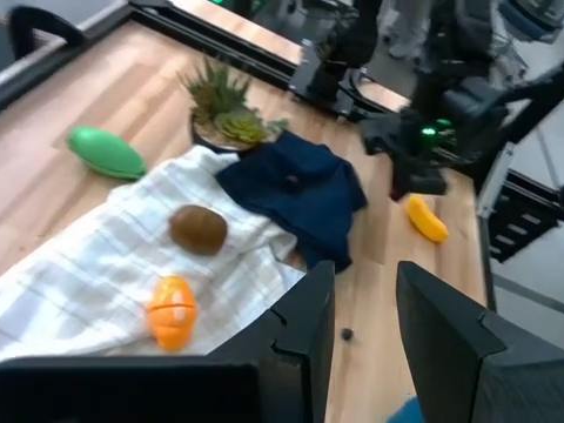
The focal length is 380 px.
| fingertip-to-white cloth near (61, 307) displacement | 26.6 centimeters left, then 14.4 centimeters down, then 20.2 centimeters forward |
| gap fingertips the brown ball near (197, 223) | 36.1 centimeters |
